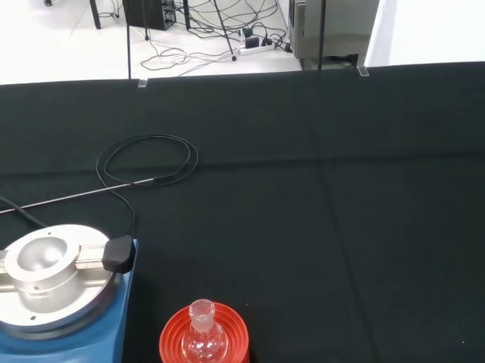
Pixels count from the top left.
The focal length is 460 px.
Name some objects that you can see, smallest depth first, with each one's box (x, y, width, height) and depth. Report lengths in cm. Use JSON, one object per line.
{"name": "silver metal heating block", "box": [0, 225, 119, 115], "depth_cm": 46.7}
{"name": "glass flask", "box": [181, 299, 47, 64], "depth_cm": 48.8}
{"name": "red plastic bowl", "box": [159, 302, 90, 61], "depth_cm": 51.0}
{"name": "white power strip", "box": [239, 39, 37, 17], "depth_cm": 272.9}
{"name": "black power adapter", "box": [246, 37, 13, 12], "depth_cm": 276.3}

